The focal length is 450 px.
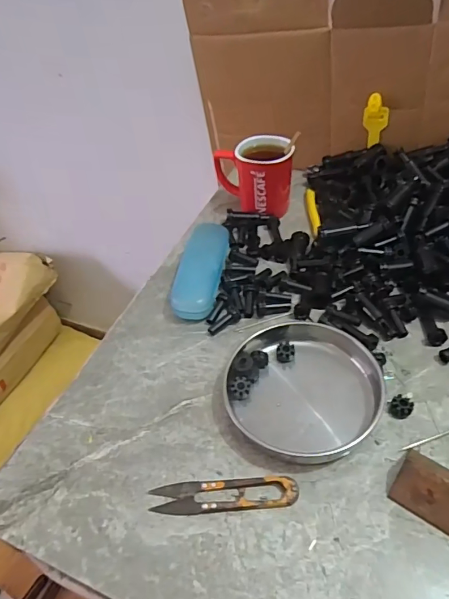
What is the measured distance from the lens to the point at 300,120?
0.678 m

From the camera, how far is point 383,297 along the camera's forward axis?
49.0 centimetres

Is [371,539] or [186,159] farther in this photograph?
[186,159]

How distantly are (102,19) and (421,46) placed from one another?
2.111ft

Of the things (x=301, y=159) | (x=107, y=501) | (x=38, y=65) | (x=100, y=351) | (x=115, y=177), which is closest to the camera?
(x=107, y=501)

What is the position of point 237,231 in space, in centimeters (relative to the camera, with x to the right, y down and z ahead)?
(1.8, -9.1, 60.2)

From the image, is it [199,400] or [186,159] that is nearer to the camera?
[199,400]

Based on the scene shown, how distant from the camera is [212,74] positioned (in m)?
0.675

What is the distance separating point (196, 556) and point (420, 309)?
1.077 feet

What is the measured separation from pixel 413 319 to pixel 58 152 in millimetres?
854

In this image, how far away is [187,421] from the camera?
41.8 cm

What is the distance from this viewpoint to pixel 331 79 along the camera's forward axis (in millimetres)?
617

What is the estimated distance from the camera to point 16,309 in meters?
1.068

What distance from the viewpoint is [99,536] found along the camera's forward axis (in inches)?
13.89

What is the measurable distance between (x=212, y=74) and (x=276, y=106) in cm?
10.8

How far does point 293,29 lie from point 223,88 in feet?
0.440

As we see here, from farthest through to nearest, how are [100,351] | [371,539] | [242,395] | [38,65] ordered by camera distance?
1. [38,65]
2. [100,351]
3. [242,395]
4. [371,539]

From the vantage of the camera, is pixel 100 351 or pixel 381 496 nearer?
pixel 381 496

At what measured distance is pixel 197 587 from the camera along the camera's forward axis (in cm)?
32.3

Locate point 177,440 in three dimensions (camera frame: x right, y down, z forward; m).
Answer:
(-0.042, 0.127, 0.405)

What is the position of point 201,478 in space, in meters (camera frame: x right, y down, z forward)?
(-0.019, 0.150, 0.377)

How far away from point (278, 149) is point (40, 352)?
3.226 feet

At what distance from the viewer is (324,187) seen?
63.6cm
